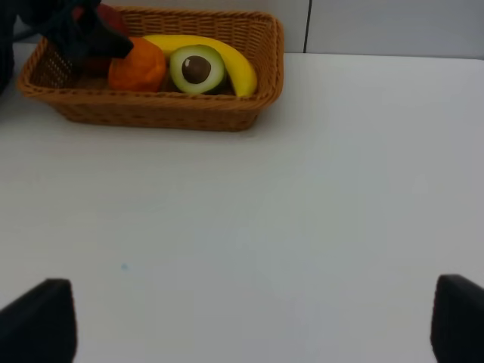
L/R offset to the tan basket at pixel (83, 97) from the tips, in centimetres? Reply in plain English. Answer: The off-center distance of the tan basket at pixel (83, 97) from the gripper centerline is 17.1 centimeters left.
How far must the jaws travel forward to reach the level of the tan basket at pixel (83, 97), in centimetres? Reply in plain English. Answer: The fingertips would come level with the tan basket at pixel (83, 97) after a forward move of 39.1 centimeters.
